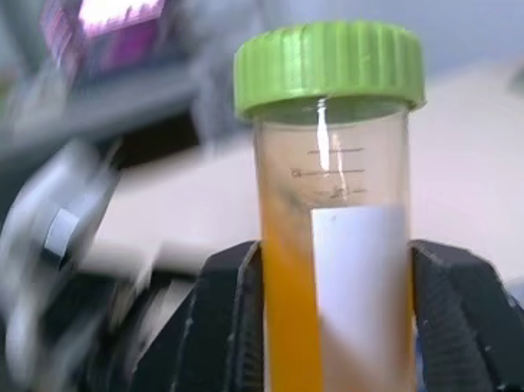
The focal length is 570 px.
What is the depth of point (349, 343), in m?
0.098
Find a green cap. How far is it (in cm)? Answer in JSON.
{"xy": [342, 58], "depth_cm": 8.9}
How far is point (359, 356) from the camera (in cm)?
9.8
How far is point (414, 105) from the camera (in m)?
0.100
